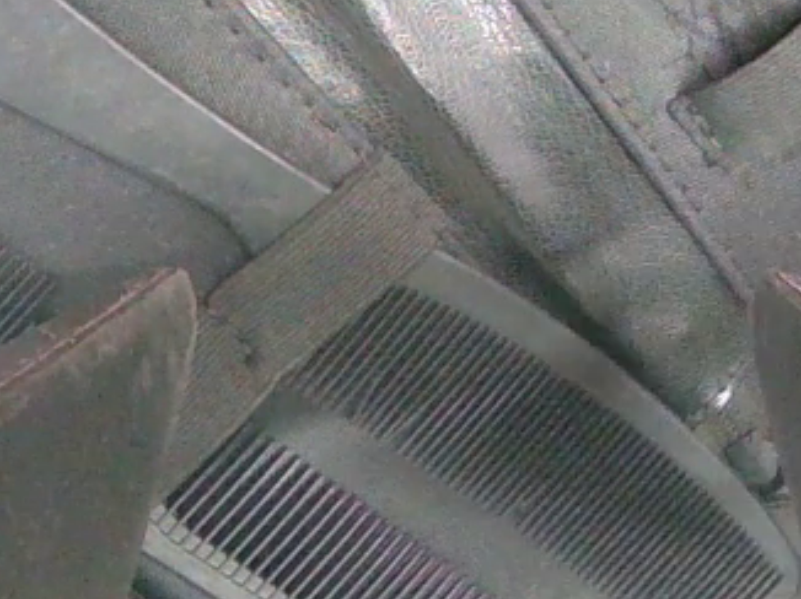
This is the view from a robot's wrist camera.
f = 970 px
How far is the narrow black comb seen at <364, 578> laterally from where the fingertips are? A rough figure will do. Reply in plain English. -> Probably 20 mm left.
